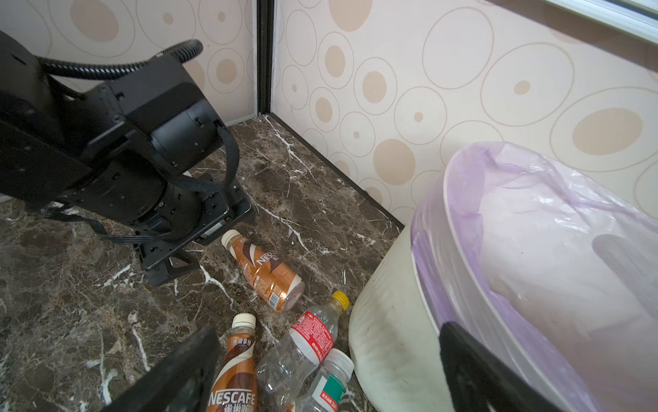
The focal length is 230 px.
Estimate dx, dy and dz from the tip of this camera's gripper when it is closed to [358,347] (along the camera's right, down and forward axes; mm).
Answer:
(43, 139, 229)

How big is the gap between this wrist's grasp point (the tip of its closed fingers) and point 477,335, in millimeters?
99

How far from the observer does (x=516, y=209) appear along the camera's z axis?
0.300 m

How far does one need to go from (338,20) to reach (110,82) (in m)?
0.447

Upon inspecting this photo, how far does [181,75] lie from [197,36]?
46.1 centimetres

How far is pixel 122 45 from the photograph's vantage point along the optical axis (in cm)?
41.9

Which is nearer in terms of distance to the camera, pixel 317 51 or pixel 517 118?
pixel 517 118

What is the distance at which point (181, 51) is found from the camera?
0.178m

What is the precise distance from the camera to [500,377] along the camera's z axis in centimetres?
6.5

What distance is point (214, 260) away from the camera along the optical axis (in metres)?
0.401

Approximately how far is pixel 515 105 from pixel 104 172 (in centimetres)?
49.3

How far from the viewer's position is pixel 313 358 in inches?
12.02

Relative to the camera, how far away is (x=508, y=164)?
10.26 inches

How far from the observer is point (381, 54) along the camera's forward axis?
1.457 ft

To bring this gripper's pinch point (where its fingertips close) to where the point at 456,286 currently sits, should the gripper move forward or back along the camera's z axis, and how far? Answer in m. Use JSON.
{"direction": "forward", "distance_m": 0.051}

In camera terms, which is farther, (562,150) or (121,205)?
(562,150)

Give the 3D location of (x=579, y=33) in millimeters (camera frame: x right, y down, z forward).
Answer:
(304, -194, 279)

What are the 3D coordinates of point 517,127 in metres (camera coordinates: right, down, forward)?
(0.295, -0.112, 0.360)

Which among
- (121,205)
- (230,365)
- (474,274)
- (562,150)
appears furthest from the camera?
(562,150)

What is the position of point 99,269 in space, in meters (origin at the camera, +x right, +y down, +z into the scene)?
(-0.352, 0.094, 0.352)

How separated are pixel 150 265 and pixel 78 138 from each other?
14.5 cm

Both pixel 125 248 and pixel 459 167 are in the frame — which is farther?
pixel 125 248

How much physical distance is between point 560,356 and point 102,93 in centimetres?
30.4

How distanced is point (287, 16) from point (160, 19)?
261 mm

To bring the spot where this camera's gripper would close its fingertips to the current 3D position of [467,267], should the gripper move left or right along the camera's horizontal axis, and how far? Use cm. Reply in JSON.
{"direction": "right", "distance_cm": 8.4}

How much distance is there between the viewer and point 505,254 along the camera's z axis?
1.097 ft

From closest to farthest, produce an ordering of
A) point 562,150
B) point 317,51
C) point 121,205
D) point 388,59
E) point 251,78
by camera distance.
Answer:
point 121,205, point 562,150, point 388,59, point 317,51, point 251,78
